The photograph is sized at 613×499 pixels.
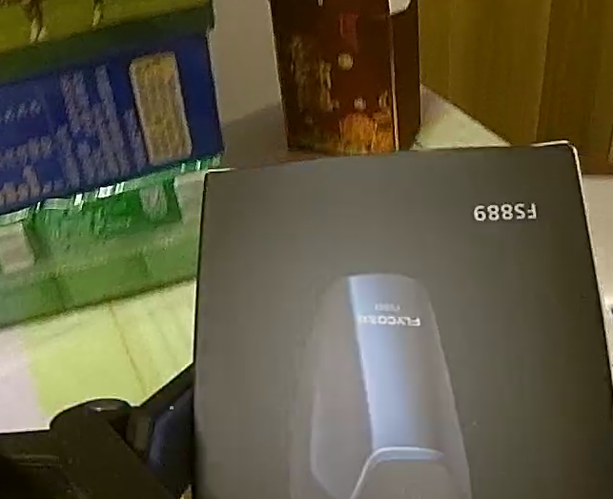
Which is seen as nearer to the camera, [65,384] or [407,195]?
[407,195]

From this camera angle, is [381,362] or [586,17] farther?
[586,17]

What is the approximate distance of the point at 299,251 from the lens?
0.427 feet

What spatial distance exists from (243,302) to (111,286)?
390 millimetres

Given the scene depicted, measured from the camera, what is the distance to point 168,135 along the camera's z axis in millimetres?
446

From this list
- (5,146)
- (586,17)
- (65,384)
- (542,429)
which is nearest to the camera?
(542,429)

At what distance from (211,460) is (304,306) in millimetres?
32

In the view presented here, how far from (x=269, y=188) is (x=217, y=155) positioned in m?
0.340

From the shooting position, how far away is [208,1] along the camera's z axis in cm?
39.3

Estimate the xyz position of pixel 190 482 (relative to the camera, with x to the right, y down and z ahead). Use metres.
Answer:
(-0.021, 0.040, 0.118)

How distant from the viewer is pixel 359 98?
55.5 cm

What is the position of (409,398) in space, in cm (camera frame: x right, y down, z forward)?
(1.6, 2.4, 11.4)

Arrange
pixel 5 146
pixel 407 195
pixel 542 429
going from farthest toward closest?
1. pixel 5 146
2. pixel 407 195
3. pixel 542 429

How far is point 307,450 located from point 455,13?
0.718 meters

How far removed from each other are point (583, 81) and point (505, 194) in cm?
94.0

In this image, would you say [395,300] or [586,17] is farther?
[586,17]

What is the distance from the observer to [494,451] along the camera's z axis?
109mm

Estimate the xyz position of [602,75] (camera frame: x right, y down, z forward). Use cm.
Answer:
(44.0, -26.0, 97.9)

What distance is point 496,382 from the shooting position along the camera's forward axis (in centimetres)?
11.4

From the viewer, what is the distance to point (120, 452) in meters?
0.090

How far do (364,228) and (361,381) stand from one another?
2.9 cm

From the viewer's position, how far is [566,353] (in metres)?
0.114

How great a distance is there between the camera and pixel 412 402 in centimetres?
11.4
